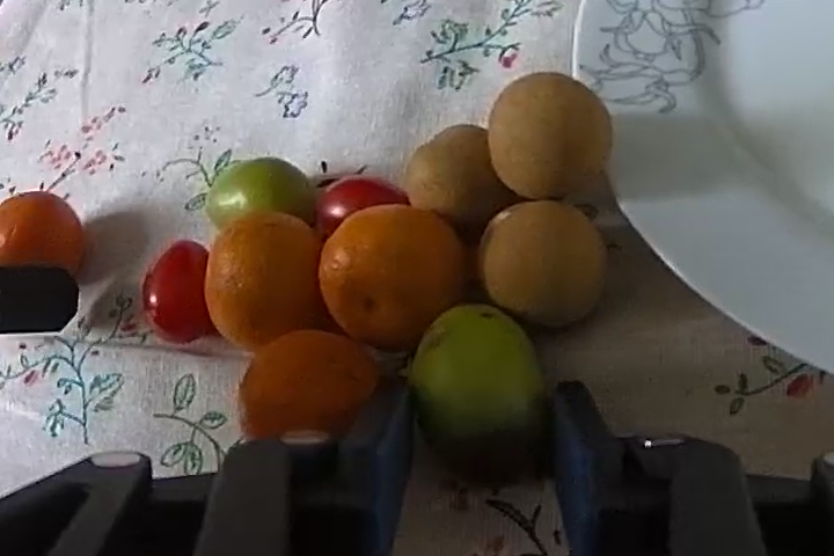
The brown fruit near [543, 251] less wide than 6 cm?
yep

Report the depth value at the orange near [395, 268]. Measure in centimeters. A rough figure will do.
The depth of the orange near [395, 268] is 18 cm.

